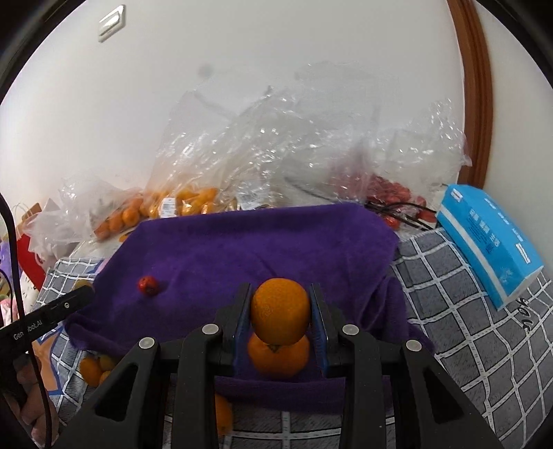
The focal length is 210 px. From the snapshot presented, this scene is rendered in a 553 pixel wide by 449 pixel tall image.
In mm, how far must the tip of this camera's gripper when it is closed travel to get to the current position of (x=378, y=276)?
88

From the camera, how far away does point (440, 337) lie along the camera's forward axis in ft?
0.43

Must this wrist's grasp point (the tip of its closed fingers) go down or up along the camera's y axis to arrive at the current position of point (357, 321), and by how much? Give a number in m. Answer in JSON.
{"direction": "down", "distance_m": 0.028}

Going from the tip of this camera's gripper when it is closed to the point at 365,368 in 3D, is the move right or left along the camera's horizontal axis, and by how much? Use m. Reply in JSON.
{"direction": "right", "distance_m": 0.026}

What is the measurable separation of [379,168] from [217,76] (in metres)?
0.33

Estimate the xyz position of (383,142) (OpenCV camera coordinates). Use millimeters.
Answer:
(187, -169, 328)

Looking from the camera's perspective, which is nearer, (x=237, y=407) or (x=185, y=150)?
(x=237, y=407)

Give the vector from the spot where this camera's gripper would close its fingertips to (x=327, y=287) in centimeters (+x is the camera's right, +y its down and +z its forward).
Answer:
(4.4, 1.3, 6.8)

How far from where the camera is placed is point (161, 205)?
35.0 cm

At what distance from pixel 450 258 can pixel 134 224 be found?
1.743 ft

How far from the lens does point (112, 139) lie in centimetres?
35.0

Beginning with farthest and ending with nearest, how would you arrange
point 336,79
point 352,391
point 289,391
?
point 336,79, point 289,391, point 352,391

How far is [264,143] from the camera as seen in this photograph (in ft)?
0.89

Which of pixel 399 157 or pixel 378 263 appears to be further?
pixel 399 157

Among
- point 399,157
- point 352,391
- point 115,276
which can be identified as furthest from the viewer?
point 399,157

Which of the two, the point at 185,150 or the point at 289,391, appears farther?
the point at 185,150

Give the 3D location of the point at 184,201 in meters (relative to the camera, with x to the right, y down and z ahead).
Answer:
(-0.159, -0.055, 0.323)

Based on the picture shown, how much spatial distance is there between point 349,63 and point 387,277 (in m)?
0.37

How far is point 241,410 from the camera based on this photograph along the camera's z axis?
0.12m

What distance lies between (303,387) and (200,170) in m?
0.34

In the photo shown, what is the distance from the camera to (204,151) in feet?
1.06

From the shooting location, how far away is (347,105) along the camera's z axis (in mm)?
187

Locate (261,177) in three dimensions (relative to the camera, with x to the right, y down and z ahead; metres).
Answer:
(-0.026, -0.079, 0.283)

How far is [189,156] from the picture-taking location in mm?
324

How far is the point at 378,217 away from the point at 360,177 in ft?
0.19

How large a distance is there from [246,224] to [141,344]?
0.22 metres

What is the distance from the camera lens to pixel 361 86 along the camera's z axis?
0.17 m
